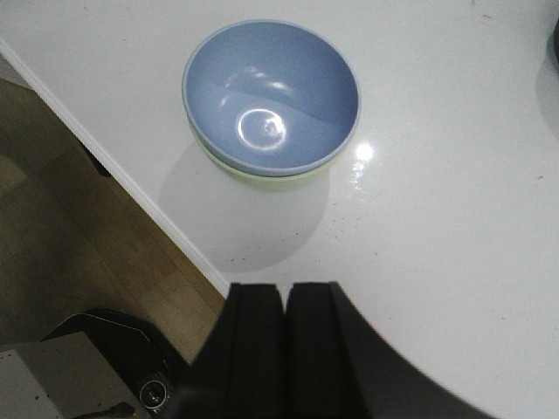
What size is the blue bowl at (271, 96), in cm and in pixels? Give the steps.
True size: about 13.3 cm
Edges: (183, 98), (358, 98)
Apparent size = 358 - 183 = 175 px
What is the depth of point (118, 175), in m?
0.372
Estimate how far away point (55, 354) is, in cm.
72.2
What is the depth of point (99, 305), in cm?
107.1
